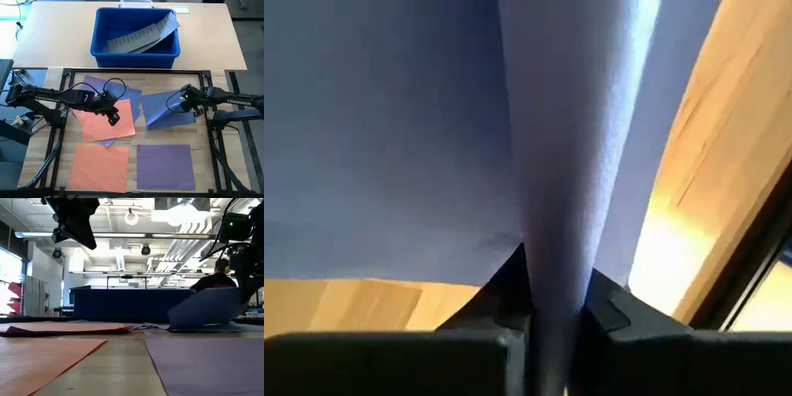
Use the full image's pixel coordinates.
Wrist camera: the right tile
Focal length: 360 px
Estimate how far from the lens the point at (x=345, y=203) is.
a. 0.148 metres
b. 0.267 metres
a.
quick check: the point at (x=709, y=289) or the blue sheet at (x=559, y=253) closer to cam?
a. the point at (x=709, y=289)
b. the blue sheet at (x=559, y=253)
b.
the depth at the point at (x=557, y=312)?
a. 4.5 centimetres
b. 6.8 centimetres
b.
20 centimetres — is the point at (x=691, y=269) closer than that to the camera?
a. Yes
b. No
b.
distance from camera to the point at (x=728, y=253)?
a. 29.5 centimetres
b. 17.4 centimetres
a.
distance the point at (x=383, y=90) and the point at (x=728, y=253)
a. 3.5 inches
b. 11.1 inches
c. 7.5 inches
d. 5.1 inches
b.
